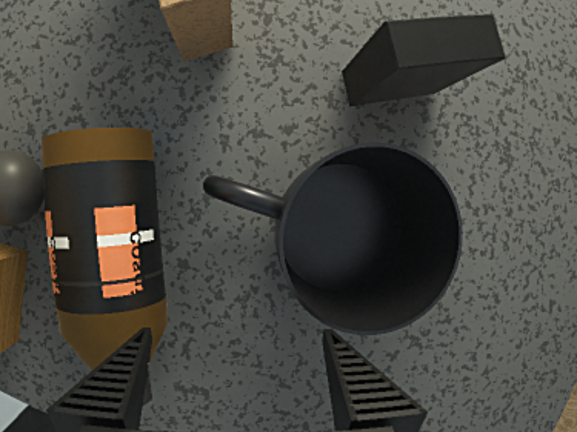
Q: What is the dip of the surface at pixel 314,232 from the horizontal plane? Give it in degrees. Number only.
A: 0
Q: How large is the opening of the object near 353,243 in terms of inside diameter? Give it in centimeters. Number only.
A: 7.8
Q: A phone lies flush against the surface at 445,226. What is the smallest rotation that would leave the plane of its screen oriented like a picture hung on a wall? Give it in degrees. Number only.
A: 1
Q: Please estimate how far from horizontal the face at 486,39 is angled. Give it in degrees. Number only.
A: 0
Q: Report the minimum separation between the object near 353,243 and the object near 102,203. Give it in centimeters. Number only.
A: 2.6
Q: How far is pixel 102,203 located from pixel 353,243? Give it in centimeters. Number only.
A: 13.5
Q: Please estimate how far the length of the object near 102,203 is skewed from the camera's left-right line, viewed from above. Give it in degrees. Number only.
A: 86
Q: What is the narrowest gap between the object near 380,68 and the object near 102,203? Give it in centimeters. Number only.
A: 10.9
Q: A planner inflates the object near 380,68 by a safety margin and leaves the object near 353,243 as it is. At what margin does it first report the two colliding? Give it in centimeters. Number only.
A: 2.9
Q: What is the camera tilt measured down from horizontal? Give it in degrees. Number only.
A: 83
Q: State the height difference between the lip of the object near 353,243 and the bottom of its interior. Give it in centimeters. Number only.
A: 6.4
